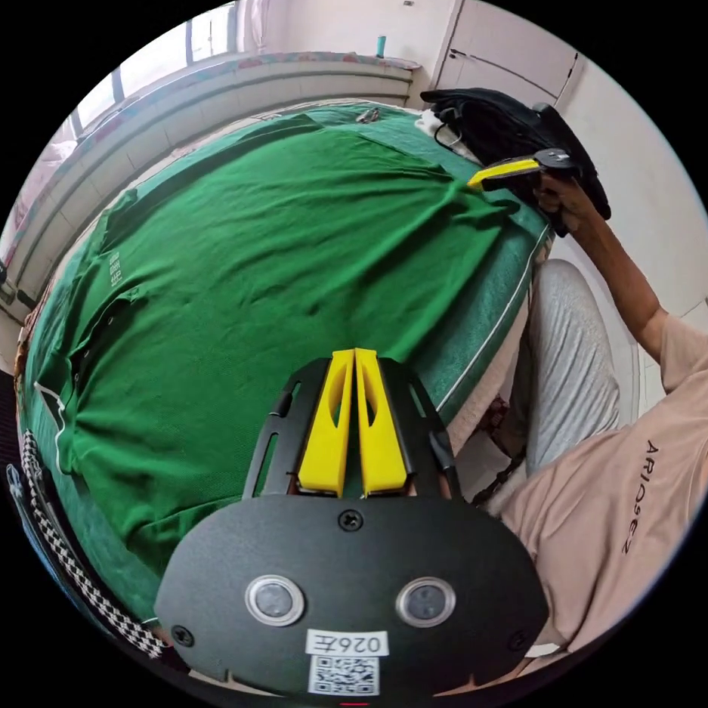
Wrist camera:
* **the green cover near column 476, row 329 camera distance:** 0.21m
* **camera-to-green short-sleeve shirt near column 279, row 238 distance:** 0.23m
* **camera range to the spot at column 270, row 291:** 0.21m
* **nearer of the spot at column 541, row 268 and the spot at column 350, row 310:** the spot at column 350, row 310
